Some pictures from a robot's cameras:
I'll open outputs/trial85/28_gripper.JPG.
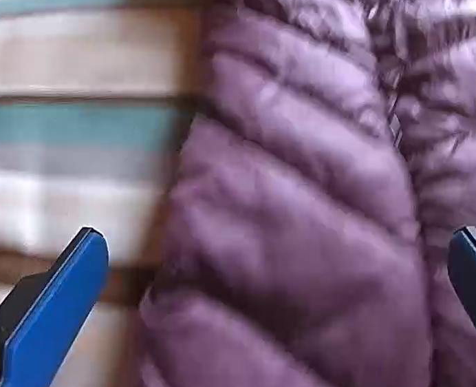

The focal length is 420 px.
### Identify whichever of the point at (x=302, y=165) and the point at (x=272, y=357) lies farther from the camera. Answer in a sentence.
When the point at (x=302, y=165) and the point at (x=272, y=357) are compared by camera distance, the farther is the point at (x=302, y=165).

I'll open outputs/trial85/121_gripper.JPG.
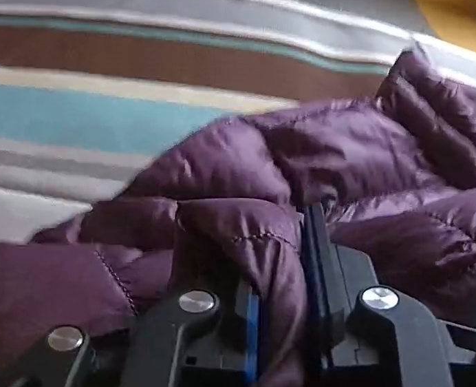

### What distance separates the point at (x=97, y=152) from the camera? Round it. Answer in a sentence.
The point at (x=97, y=152) is at a depth of 22cm.

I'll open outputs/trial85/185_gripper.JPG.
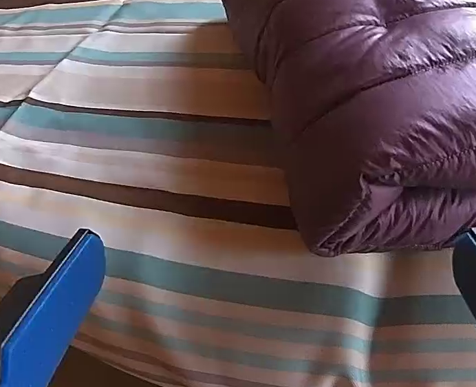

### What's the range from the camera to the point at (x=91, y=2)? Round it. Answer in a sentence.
From the lens, the point at (x=91, y=2) is about 51cm away.

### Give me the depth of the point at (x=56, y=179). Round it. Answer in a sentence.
The point at (x=56, y=179) is at a depth of 31cm.

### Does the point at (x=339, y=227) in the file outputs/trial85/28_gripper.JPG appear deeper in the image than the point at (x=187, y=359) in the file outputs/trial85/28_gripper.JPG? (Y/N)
Y

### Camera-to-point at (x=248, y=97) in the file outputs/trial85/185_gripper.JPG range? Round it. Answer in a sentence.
The distance from the camera to the point at (x=248, y=97) in the file outputs/trial85/185_gripper.JPG comes out to 36cm.

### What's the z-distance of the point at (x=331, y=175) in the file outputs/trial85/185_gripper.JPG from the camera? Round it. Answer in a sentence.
The point at (x=331, y=175) in the file outputs/trial85/185_gripper.JPG has a depth from the camera of 25cm.

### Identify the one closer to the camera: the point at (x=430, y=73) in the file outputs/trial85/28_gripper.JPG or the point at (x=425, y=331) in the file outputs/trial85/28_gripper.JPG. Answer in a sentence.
When the point at (x=430, y=73) in the file outputs/trial85/28_gripper.JPG and the point at (x=425, y=331) in the file outputs/trial85/28_gripper.JPG are compared by distance to the camera, the closer is the point at (x=425, y=331) in the file outputs/trial85/28_gripper.JPG.

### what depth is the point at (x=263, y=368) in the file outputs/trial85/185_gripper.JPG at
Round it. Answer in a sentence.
The image puts the point at (x=263, y=368) in the file outputs/trial85/185_gripper.JPG at a depth of 24cm.

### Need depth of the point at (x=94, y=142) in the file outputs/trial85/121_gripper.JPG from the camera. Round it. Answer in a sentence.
The depth of the point at (x=94, y=142) in the file outputs/trial85/121_gripper.JPG is 22cm.

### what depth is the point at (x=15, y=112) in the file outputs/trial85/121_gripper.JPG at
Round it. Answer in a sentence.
The point at (x=15, y=112) in the file outputs/trial85/121_gripper.JPG sits 22cm from the camera.

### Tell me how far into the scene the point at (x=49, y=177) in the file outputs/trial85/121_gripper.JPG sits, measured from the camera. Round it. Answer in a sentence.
The point at (x=49, y=177) in the file outputs/trial85/121_gripper.JPG has a depth from the camera of 20cm.

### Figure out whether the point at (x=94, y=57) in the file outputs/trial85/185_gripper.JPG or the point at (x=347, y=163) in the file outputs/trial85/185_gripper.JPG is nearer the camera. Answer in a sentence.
Measured from the camera, the closer of the point at (x=347, y=163) in the file outputs/trial85/185_gripper.JPG and the point at (x=94, y=57) in the file outputs/trial85/185_gripper.JPG is the point at (x=347, y=163) in the file outputs/trial85/185_gripper.JPG.

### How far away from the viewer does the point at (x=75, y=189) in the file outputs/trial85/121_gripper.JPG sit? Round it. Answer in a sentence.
The camera sees the point at (x=75, y=189) in the file outputs/trial85/121_gripper.JPG at a depth of 20cm.

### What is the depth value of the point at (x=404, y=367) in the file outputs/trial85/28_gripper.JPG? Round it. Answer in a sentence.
The camera sees the point at (x=404, y=367) in the file outputs/trial85/28_gripper.JPG at a depth of 12cm.

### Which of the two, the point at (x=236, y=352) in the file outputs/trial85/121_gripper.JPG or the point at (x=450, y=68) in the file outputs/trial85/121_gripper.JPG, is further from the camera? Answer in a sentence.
Seen from the camera, of the point at (x=236, y=352) in the file outputs/trial85/121_gripper.JPG and the point at (x=450, y=68) in the file outputs/trial85/121_gripper.JPG the further one is the point at (x=450, y=68) in the file outputs/trial85/121_gripper.JPG.

